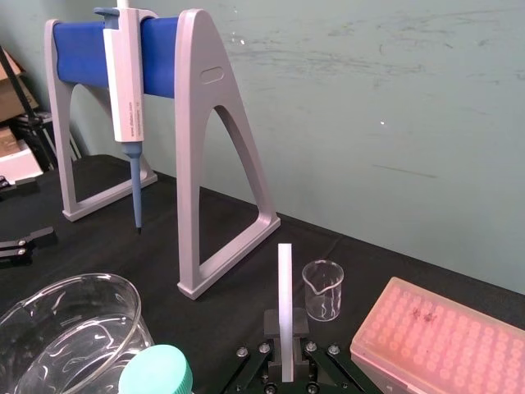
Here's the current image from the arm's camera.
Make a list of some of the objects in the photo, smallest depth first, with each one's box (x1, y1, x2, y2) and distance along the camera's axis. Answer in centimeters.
tube with turquoise cap: [118, 345, 193, 394]; 16.3 cm
small glass beaker: [0, 273, 152, 394]; 23.9 cm
pink pipette tip box: [350, 277, 525, 394]; 24.3 cm
gray and blue pipette stand: [45, 9, 280, 300]; 26.8 cm
tube with turquoise cap: [94, 7, 144, 233]; 28.5 cm
black metal part: [0, 227, 57, 268]; 28.6 cm
small glass beaker: [302, 259, 344, 322]; 32.6 cm
cardboard box: [0, 127, 20, 158]; 137.6 cm
cardboard box: [0, 50, 39, 121]; 141.2 cm

